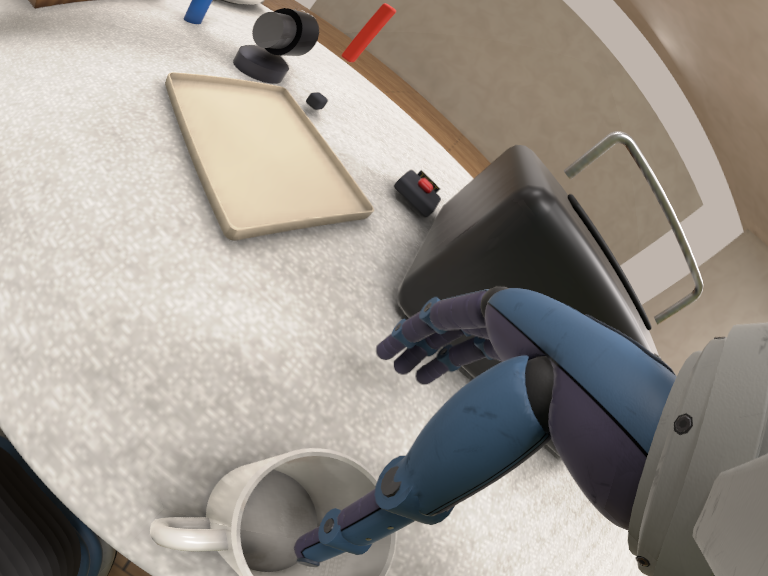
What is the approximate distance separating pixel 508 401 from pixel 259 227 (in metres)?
0.278

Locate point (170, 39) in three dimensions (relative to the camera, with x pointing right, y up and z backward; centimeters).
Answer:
(-38.9, 45.3, -38.0)

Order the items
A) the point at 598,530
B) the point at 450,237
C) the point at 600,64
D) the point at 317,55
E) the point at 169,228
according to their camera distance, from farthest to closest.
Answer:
the point at 600,64
the point at 317,55
the point at 598,530
the point at 450,237
the point at 169,228

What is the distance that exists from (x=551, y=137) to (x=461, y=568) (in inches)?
250.41

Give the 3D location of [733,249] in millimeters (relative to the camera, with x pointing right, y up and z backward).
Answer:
(5232, 576, -2828)

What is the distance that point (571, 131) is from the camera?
4.764 meters

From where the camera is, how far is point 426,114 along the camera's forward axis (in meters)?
4.584

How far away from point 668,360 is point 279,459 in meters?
4.878

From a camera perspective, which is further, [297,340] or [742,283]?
[742,283]

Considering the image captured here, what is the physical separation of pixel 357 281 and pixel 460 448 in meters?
0.301

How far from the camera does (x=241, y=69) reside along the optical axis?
456mm

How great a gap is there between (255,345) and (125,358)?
10.7 centimetres

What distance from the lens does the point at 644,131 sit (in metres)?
4.151

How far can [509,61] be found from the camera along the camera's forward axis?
447.2 cm

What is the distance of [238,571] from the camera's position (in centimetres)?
9.5

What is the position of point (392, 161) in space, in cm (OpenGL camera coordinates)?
(1.7, 25.4, -62.3)

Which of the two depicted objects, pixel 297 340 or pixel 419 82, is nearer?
pixel 297 340

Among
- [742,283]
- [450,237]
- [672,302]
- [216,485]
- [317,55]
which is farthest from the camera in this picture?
[672,302]

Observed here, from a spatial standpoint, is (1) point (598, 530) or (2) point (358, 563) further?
(1) point (598, 530)

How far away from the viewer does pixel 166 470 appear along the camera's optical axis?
0.156 m

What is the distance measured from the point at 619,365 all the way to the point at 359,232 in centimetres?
38.4

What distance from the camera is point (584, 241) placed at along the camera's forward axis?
268 millimetres

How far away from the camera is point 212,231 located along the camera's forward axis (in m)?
0.277
